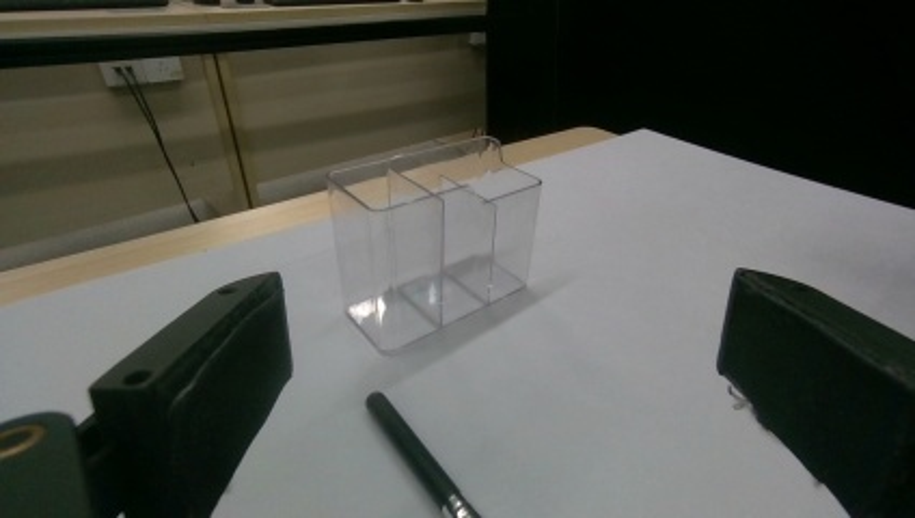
To fit around the organiser, the fingers should spread 0.13 metres.
Of the two, the organiser and the brush, the farther is the organiser.
